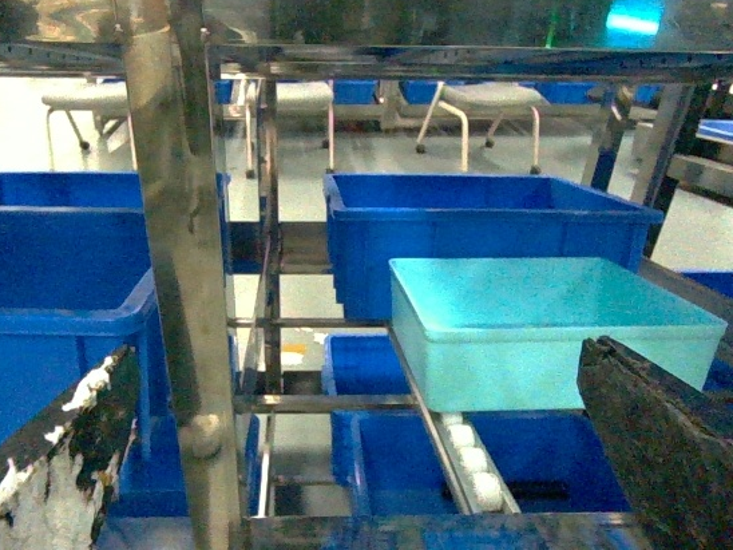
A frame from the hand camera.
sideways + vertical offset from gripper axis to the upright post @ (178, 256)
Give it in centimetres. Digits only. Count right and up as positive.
[-7.6, -7.6]
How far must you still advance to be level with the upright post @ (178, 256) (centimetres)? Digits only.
15.7
